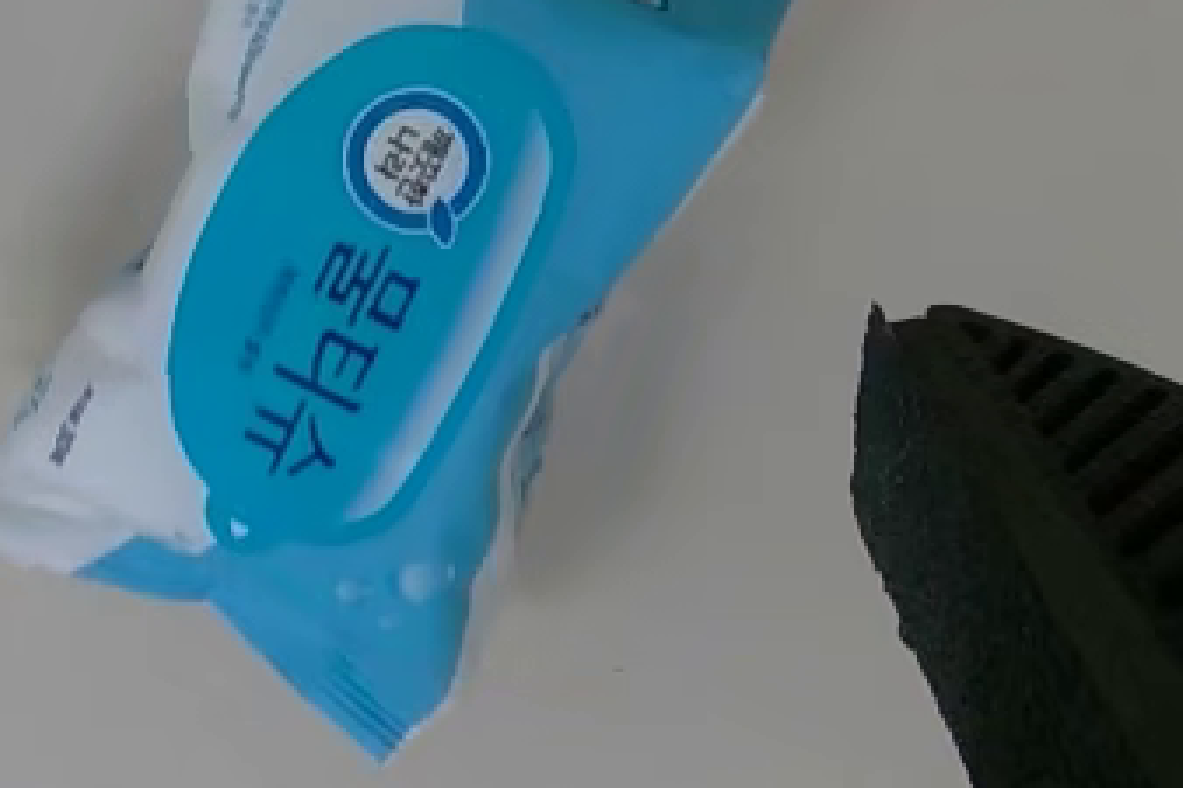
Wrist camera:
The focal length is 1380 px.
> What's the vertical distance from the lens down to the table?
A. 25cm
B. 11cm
A
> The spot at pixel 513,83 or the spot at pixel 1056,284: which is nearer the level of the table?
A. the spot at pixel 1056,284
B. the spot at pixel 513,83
A
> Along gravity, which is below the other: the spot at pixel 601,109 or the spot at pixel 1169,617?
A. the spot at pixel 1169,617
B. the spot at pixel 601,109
B
